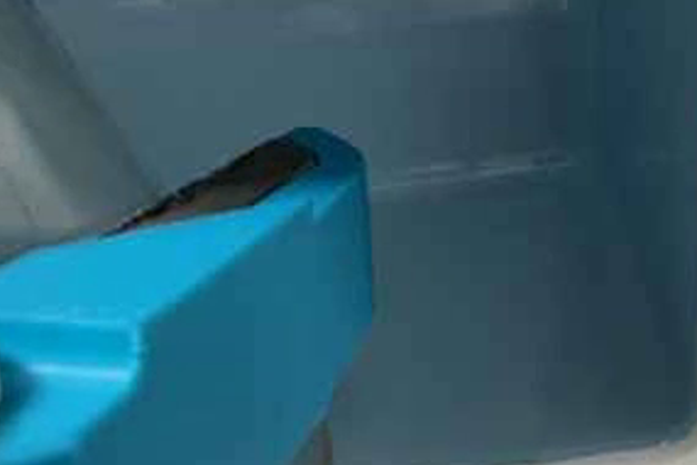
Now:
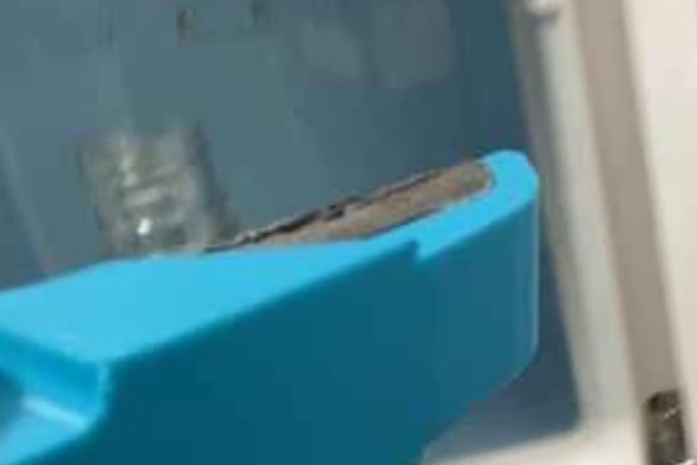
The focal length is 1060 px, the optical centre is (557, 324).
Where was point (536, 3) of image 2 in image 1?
out of view
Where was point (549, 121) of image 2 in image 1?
out of view
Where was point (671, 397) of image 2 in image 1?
out of view
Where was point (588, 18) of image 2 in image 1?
out of view
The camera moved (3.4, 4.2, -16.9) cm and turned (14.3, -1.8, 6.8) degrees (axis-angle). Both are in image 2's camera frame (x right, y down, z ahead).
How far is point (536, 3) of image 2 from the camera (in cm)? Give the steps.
Match in image 1: out of view, so can't triangulate
Estimated depth ~ 29.2 cm
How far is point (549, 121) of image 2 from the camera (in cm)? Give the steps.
Match in image 1: out of view, so can't triangulate
Estimated depth ~ 31.7 cm
